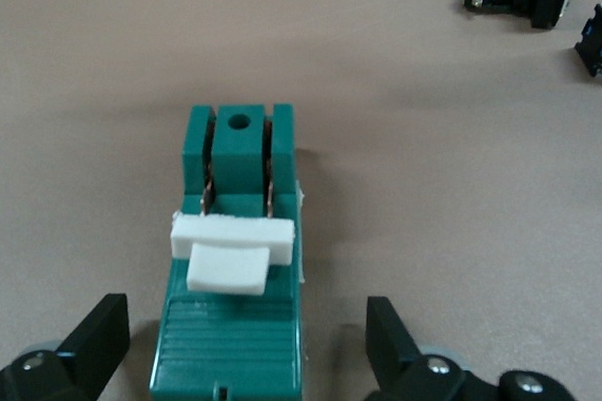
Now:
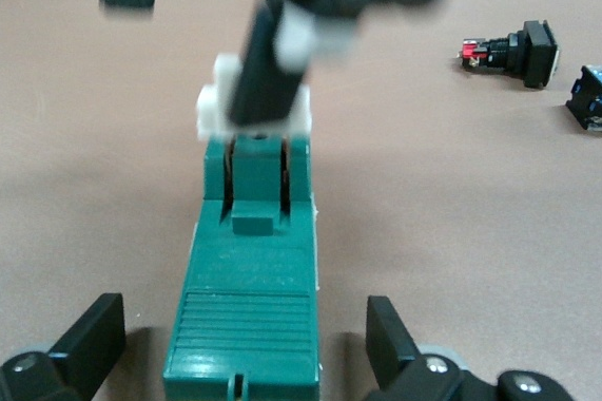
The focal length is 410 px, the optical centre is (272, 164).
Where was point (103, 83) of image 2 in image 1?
[79, 49]
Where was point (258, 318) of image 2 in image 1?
[241, 326]
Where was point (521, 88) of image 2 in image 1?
[527, 29]
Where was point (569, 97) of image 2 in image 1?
[579, 39]
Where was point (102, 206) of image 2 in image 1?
[87, 193]
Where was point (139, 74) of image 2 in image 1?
[117, 35]
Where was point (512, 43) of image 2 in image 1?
out of view
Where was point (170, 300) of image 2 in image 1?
[160, 292]
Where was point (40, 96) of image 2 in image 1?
[14, 69]
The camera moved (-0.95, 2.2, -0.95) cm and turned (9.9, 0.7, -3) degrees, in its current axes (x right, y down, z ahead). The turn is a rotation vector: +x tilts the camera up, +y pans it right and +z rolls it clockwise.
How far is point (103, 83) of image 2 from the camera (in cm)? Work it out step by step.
In image 1: (79, 49)
Lens distortion: small
With the camera's turn undone = (79, 49) rotated by (-9.9, -0.7, 3) degrees = (84, 112)
Shift in y = 112 - 83 = 29 px
Pixels from centre = 112 - 164 = -52 px
Depth = (focal length * move down - pixels from centre * move ahead) / shift = (410 * 2.2 - (-52) * (-0.95)) / 29 = (902 - 49.4) / 29 = 852.6 / 29 = 29.4 cm
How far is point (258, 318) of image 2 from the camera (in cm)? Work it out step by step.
In image 1: (241, 326)
Lens distortion: small
With the camera's turn undone = (241, 326) rotated by (-9.9, -0.7, 3) degrees = (222, 413)
Shift in y = 413 - 318 = 95 px
Pixels from centre = 413 - 164 = 249 px
Depth = (focal length * move down - pixels from centre * move ahead) / shift = (410 * 2.2 - 249 * (-0.95)) / 95 = (902 - (-236.55)) / 95 = 1138.55 / 95 = 12.0 cm
